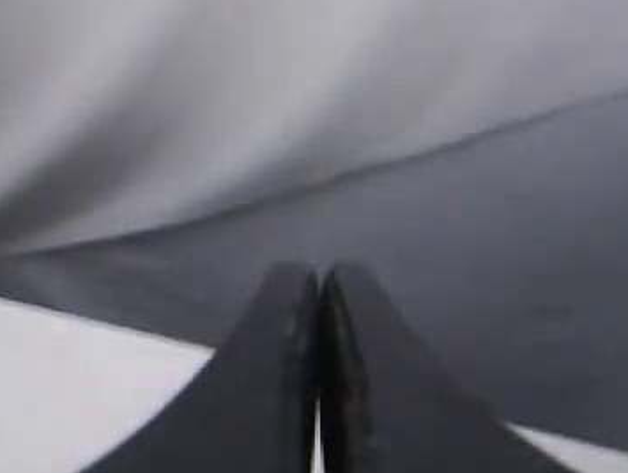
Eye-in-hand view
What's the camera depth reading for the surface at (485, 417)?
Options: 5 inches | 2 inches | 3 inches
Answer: 3 inches
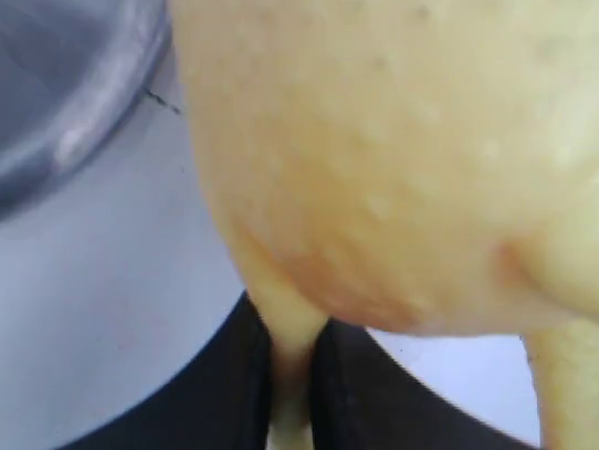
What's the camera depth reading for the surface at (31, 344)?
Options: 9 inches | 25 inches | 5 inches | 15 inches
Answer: 9 inches
